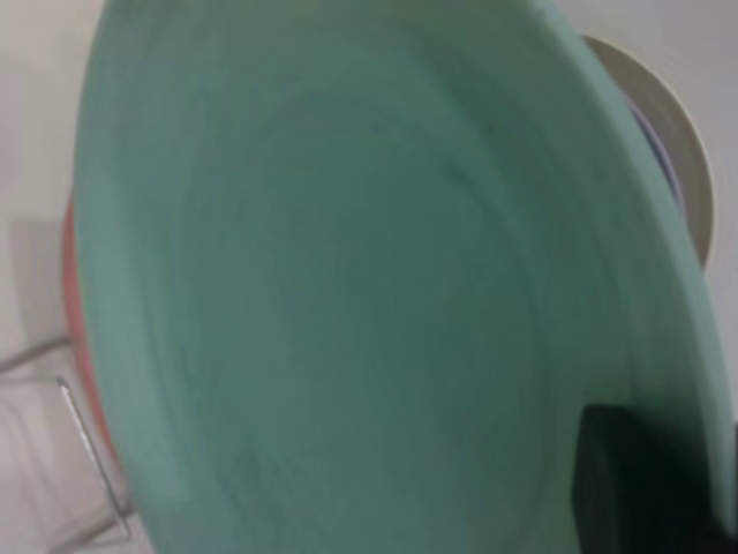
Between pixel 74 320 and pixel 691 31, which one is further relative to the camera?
pixel 691 31

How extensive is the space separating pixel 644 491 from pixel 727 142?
390 mm

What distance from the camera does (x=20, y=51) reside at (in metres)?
0.357

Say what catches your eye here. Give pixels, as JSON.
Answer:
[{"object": "green plate", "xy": [346, 289]}]

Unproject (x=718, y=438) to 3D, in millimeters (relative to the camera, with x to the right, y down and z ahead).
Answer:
(55, 24, 110)

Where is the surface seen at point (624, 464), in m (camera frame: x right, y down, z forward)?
(0.038, 0.026, 0.103)

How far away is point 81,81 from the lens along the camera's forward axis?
14.69 inches

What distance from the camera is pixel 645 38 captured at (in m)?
0.436

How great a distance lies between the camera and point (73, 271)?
0.314 meters

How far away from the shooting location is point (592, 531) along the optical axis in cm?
11.2

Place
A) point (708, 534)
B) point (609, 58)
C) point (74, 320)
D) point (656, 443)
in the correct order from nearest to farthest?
point (708, 534), point (656, 443), point (74, 320), point (609, 58)

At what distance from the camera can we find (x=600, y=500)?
10.6 centimetres

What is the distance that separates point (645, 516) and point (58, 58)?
370mm

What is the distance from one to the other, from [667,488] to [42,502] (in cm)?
29.6

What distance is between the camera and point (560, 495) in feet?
0.500

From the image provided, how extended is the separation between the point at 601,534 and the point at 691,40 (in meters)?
0.412

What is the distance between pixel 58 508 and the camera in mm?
321

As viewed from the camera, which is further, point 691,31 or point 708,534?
point 691,31
